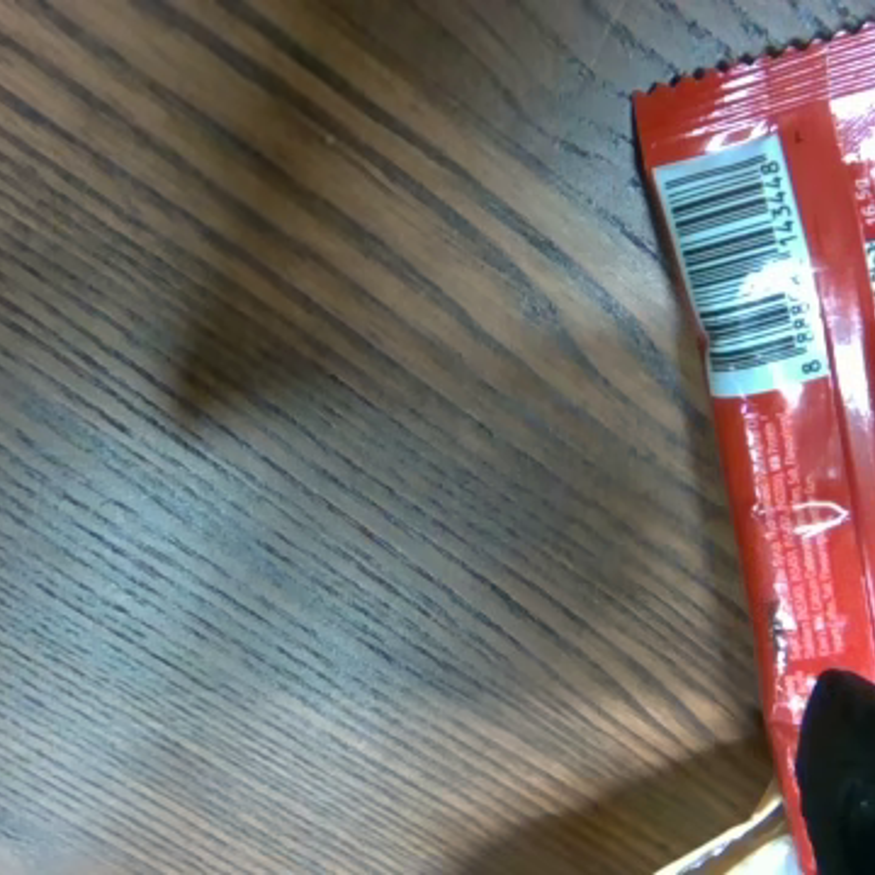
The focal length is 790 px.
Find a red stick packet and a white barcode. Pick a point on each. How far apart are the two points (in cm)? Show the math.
Red stick packet: at (783, 134), depth ~ 10.0 cm
White barcode: at (730, 202), depth ~ 10.3 cm
Gap across the image ~ 1.0 cm
Depth gap = 10.3 - 10.0 = 0.3 cm
Distance = sqrt(gap across the image**2 + depth gap**2) = sqrt(1.0**2 + 0.3**2) = 1.0 cm
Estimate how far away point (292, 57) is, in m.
0.106
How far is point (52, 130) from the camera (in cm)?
11.2
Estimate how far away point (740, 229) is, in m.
0.104
